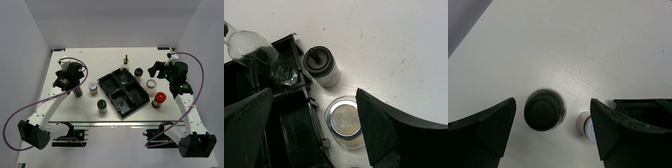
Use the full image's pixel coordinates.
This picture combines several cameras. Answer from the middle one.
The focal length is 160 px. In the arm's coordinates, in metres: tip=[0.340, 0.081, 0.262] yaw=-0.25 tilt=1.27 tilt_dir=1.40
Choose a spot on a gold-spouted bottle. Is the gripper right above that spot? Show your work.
Gold-spouted bottle: at (248, 48)
Going straight down, the gripper lands at: (337, 112)
Offset right in the picture ≈ -0.132 m
Offset up in the picture ≈ 0.095 m
Picture right, in the arm's axes = (cos(yaw), sin(yaw)) = (cos(-0.25), sin(-0.25)) = (0.969, -0.247)
Picture up, in the arm's axes = (-sin(yaw), cos(yaw)) = (0.247, 0.969)
Move = offset right · picture right + offset up · picture up = -0.132 · (0.969, -0.247) + 0.095 · (0.247, 0.969) = (-0.104, 0.125) m
Goal = tip + move = (0.340, 0.081) + (-0.104, 0.125) = (0.236, 0.206) m
Distance to move = √((-0.104)² + 0.125²) = 0.163 m
Lined up (within 0.02 m)? 0.163 ≥ 0.02, so no
